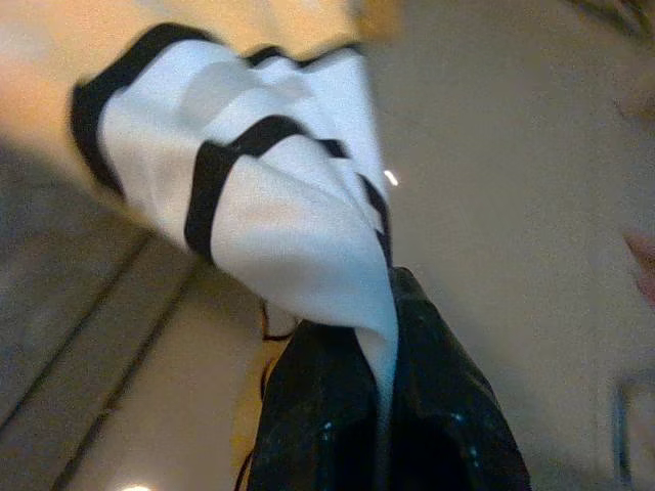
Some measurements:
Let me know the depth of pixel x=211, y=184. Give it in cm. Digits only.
7.0
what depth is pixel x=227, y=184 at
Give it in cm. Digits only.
6.8
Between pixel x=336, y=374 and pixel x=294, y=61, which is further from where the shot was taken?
pixel x=294, y=61
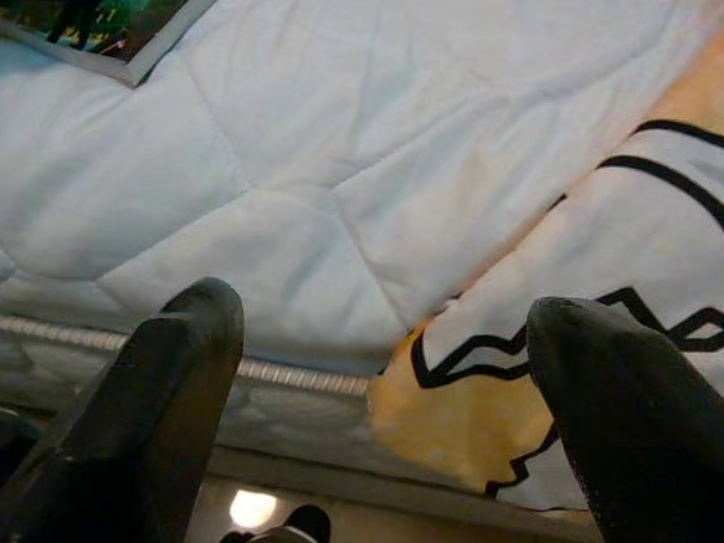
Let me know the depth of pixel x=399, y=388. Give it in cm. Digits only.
21.4
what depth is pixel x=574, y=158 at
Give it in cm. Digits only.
21.0
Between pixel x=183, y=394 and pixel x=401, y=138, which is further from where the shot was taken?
pixel x=401, y=138
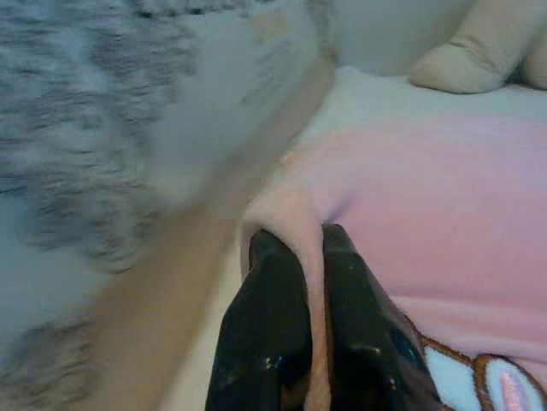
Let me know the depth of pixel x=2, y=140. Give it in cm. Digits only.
19.2
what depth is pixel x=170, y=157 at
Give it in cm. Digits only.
33.0
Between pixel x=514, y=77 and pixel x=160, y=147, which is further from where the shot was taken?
pixel x=514, y=77
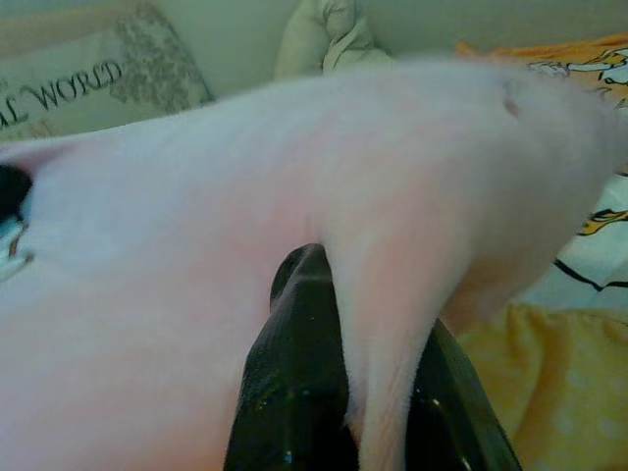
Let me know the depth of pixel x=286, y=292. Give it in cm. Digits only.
6.8
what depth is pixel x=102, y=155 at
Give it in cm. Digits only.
16.4
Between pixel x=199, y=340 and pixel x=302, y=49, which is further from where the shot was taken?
pixel x=302, y=49
